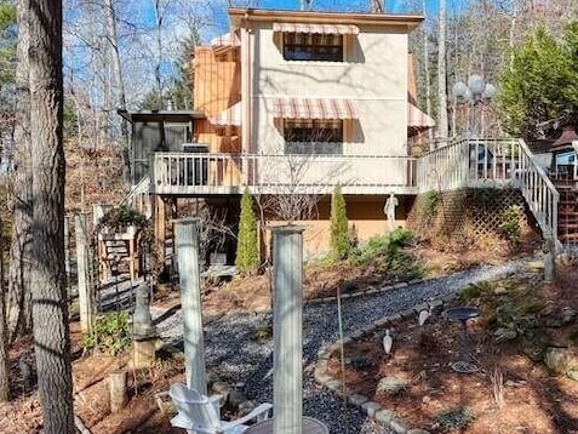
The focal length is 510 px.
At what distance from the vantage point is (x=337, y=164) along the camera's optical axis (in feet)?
45.6

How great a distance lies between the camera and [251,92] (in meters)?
14.2

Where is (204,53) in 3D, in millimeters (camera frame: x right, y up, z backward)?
(-2739, 5294, -16801)

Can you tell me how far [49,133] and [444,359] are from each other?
15.3ft

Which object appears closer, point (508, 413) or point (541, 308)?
point (508, 413)

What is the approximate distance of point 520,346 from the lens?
5.67m

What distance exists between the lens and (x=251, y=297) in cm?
1002

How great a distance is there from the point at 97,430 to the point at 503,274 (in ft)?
20.4

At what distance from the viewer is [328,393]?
557 cm

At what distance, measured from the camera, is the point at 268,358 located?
267 inches

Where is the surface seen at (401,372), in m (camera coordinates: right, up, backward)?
(1.27, -1.75, -5.71)

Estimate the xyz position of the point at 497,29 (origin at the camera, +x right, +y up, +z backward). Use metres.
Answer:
(11.60, 10.41, -27.89)

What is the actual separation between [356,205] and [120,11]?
1503 cm

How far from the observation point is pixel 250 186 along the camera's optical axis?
12.9 meters

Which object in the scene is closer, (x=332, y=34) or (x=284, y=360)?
(x=284, y=360)

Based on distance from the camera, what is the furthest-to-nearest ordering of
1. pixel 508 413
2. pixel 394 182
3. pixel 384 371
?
pixel 394 182 → pixel 384 371 → pixel 508 413

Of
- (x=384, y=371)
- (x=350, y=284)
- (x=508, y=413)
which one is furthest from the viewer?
(x=350, y=284)

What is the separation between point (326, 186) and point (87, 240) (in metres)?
6.51

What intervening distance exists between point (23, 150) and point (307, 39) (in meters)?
8.92

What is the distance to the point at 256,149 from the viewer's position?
14.3 meters

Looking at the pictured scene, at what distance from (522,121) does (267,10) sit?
8.92m

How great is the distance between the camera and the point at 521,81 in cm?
1611

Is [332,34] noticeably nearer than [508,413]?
No
